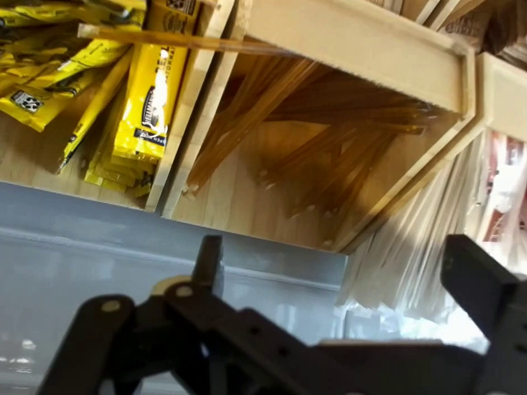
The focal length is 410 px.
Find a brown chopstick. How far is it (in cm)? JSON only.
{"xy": [194, 41], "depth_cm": 20.4}
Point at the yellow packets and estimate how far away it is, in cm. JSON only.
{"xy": [37, 65], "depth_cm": 21.9}
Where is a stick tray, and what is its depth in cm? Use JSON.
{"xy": [357, 42], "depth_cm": 24.0}
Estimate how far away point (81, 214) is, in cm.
33.3
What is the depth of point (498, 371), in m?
0.076
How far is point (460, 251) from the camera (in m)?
0.146
